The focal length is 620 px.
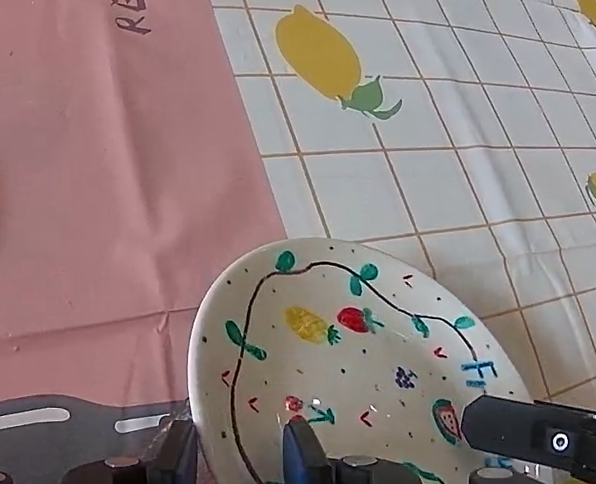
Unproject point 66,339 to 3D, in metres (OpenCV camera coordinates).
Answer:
(-0.084, 0.035, 0.214)

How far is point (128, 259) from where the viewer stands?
0.236m

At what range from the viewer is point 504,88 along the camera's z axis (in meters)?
0.384

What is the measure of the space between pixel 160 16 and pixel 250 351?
19.6 centimetres

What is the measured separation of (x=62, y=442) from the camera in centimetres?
19.7

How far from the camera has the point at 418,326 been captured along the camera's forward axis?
9.34 inches

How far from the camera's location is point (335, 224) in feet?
0.926

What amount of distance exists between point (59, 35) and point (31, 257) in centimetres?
11.7

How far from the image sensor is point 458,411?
0.729 feet

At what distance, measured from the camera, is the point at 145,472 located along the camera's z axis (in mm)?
102

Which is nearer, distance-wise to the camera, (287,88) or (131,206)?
(131,206)

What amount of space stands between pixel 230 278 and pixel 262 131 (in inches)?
4.56

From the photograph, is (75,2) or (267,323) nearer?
(267,323)

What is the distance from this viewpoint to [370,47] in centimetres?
34.8

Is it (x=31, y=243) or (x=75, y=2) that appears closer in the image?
(x=31, y=243)

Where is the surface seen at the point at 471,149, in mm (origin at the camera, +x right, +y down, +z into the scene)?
(99, -53, 343)

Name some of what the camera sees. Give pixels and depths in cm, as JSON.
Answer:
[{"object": "fruit plate", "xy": [354, 375], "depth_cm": 20.6}, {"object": "tabletop", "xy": [453, 134], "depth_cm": 34.3}]

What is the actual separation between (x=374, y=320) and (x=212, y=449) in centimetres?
9.6
